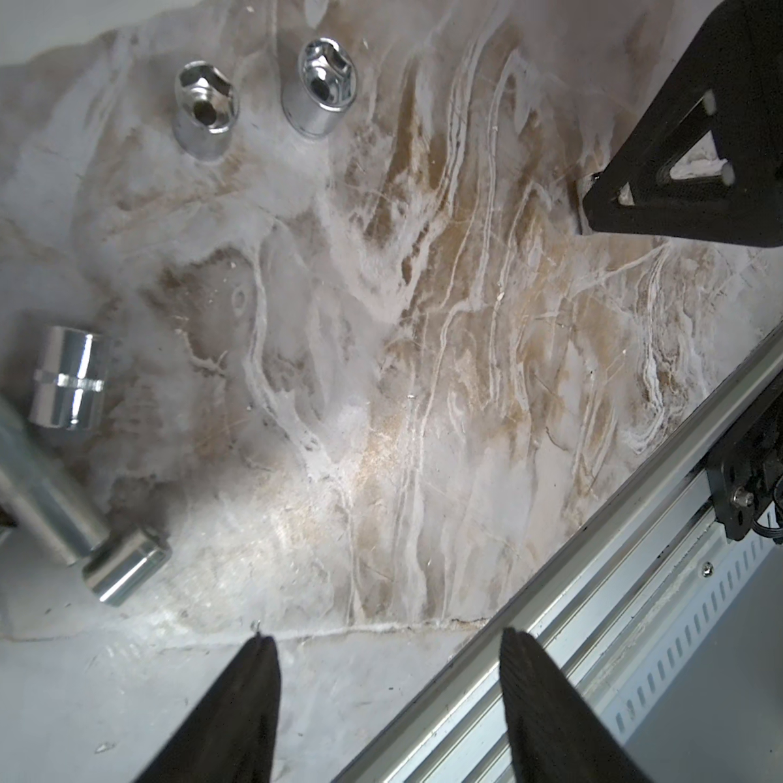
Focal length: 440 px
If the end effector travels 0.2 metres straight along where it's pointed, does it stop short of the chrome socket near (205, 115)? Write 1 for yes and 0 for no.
0
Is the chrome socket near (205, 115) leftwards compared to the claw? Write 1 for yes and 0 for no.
1
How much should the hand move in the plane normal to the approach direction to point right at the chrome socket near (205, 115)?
0.054 metres left / 0.101 metres up
